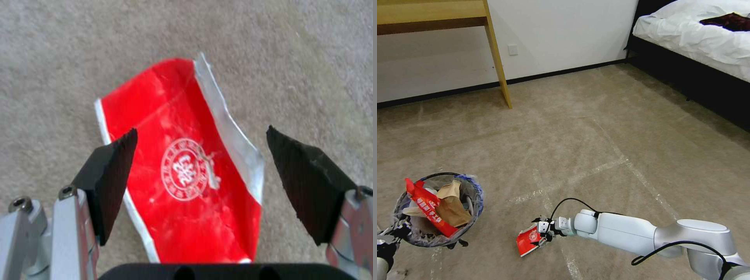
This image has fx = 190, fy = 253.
### Let me know the depth of pixel (135, 71).
approx. 20.1 cm

### How distant is pixel (17, 143) from the flat red wrapper at (183, 171)?
approx. 14.2 cm

### Distance of the flat red wrapper at (183, 171) from the lens?
approx. 16.3 cm

### What depth does the camera see pixel (287, 25) at?
approx. 26.3 cm

### How long would a straight line from pixel (135, 71) to pixel (223, 73) be?
approx. 9.8 cm

### Let me check the distance from pixel (287, 25) to pixel (319, 111).
approx. 10.7 cm

### Which is further into the scene, pixel (320, 234) or pixel (57, 230)?
pixel (320, 234)

